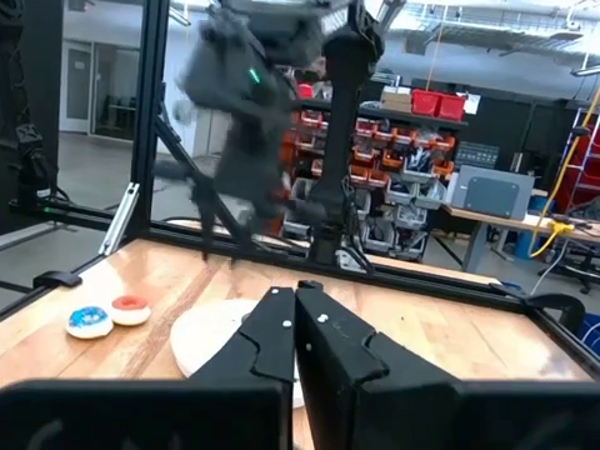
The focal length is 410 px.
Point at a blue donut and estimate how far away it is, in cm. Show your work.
Position in the image: (89, 316)
Opposite edges: (69, 321), (105, 312)
Size in the image = sqrt((105 - 69)^2 + (321 - 312)^2) = 37 px
Physical size: about 3.9 cm
Depth = focal length * physical size / size in the image = 410 * 3.9 / 37 = 43.2 cm
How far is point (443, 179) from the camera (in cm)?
219.8
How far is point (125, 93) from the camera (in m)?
4.47
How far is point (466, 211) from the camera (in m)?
2.07
